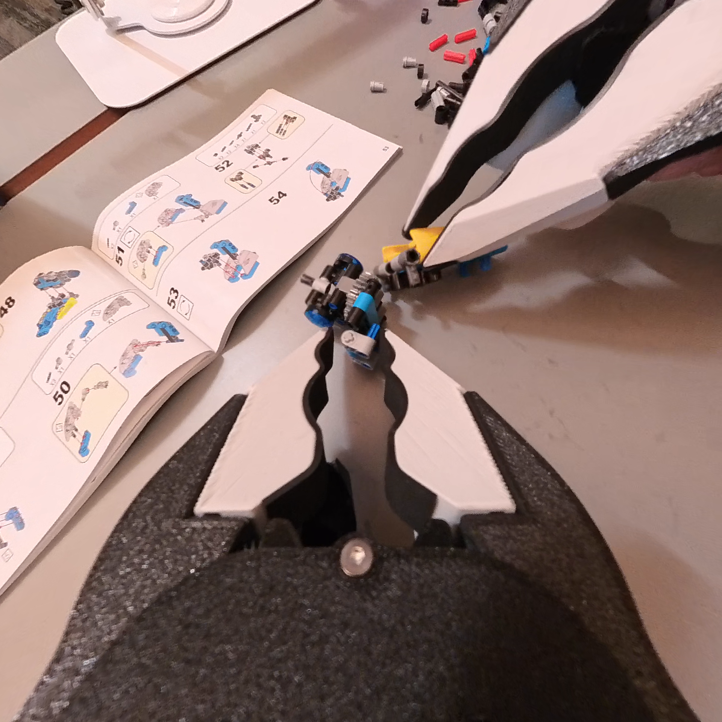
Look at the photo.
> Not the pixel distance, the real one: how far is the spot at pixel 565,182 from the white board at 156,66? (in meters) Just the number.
0.352
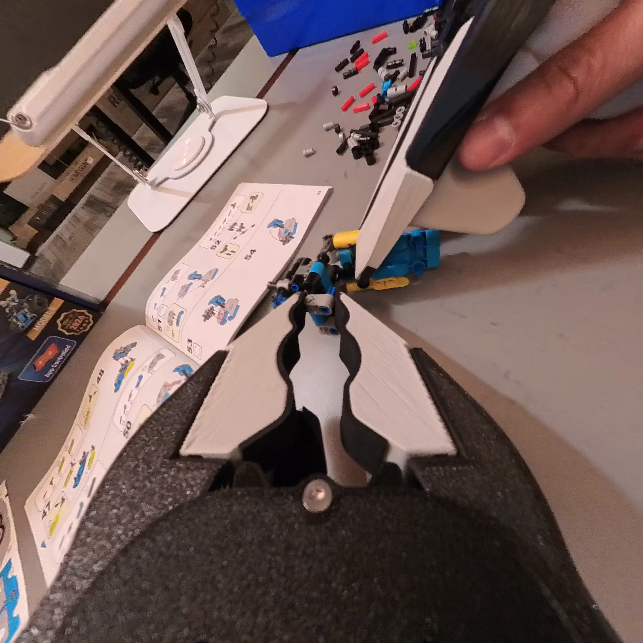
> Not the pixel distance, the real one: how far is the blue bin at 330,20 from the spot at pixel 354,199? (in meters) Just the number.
0.284
